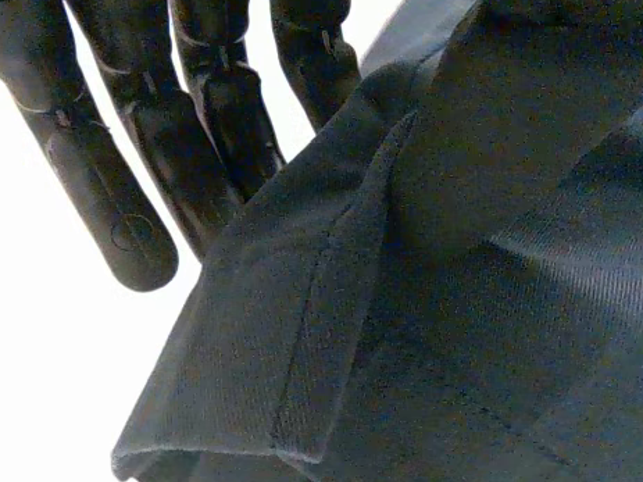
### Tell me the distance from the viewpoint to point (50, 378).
0.488 m

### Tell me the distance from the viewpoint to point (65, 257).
0.575 m

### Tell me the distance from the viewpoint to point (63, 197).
0.572 m

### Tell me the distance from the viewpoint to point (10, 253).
0.542 m

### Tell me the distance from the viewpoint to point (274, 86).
0.725 m

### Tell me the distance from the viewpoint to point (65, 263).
0.575 m

